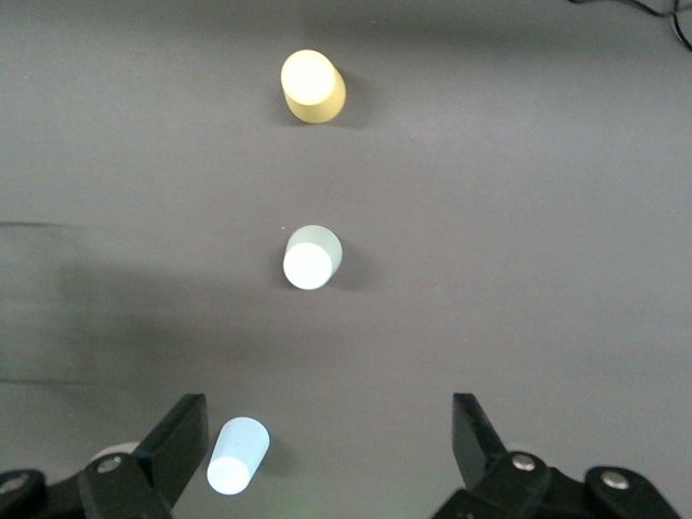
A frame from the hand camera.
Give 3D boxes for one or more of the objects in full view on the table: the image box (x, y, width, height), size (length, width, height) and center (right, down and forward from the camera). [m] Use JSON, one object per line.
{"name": "yellow cylinder", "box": [281, 50, 65, 73], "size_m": [0.068, 0.065, 0.088], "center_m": [-0.035, -0.198, 0.492]}

